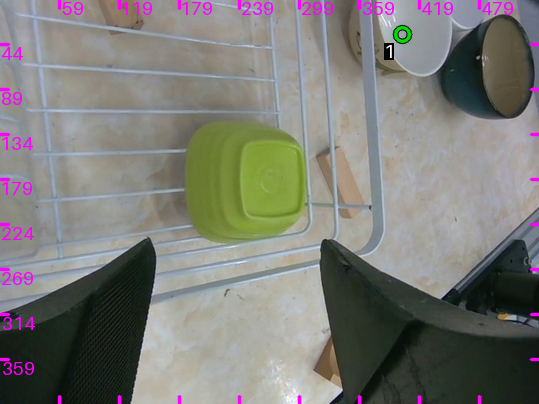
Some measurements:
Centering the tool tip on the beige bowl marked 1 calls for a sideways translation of 19.0 cm to the right.
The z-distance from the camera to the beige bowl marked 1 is 42.0 cm.
